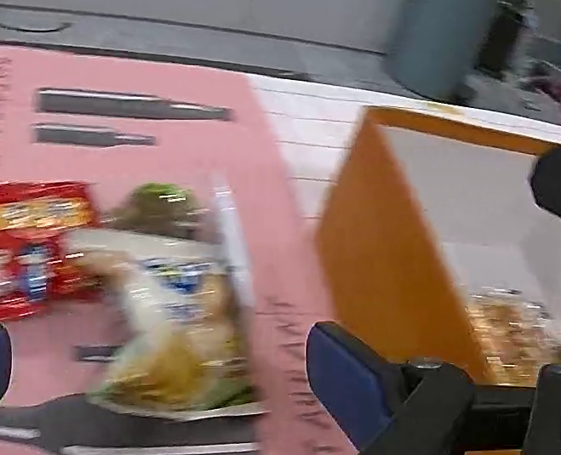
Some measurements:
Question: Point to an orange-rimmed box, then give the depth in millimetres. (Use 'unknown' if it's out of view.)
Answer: (381, 262), 369 millimetres

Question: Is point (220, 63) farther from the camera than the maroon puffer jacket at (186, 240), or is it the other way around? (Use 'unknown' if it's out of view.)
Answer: unknown

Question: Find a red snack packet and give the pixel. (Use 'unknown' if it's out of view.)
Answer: (25, 249)

